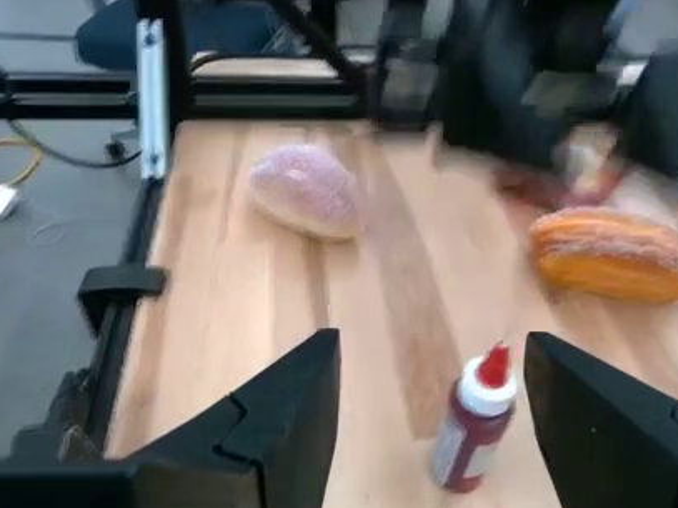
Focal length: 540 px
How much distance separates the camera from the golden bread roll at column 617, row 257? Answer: 0.40 metres
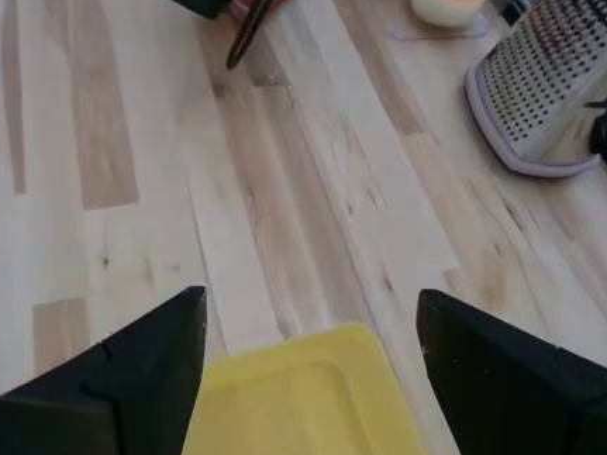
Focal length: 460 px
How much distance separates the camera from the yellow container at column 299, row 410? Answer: 0.33 metres
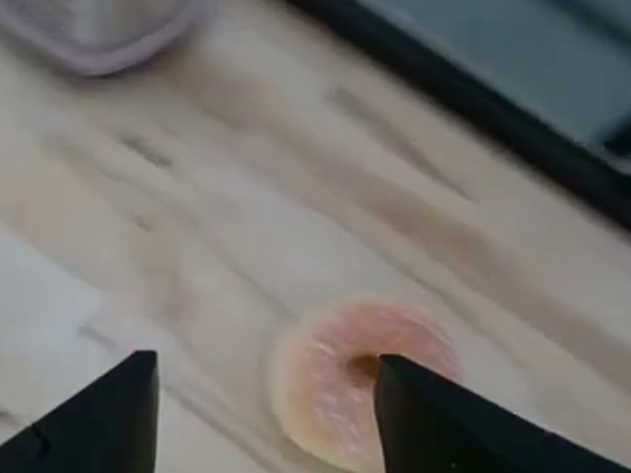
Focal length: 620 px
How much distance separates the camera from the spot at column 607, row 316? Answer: 0.38 metres
